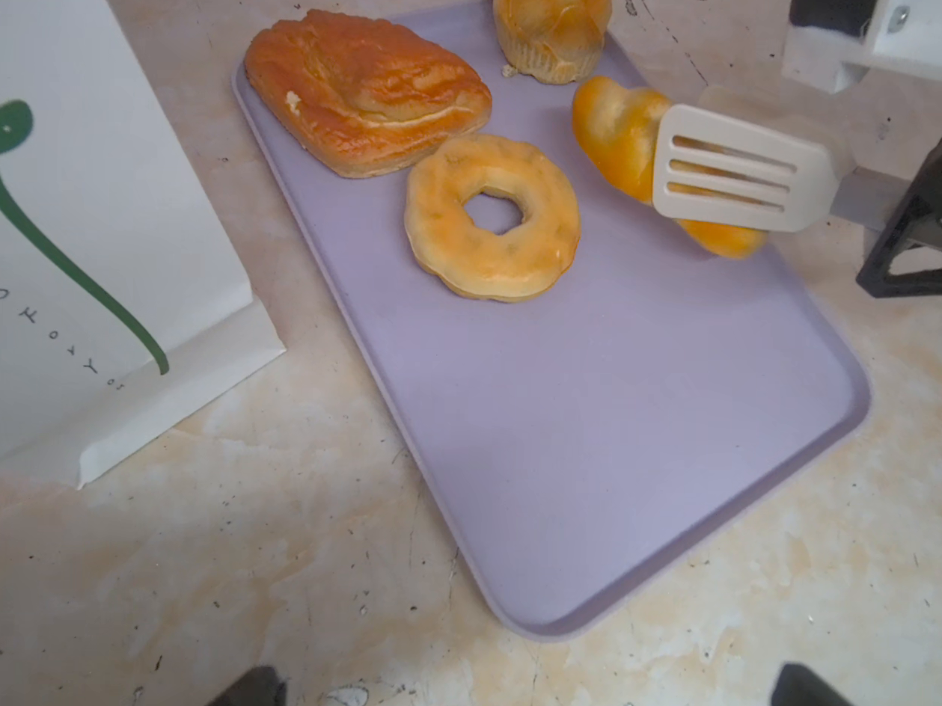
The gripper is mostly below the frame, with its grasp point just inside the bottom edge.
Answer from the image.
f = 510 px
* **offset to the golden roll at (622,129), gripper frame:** Right by 5.5 cm, up by 9.2 cm, forward by 24.6 cm.
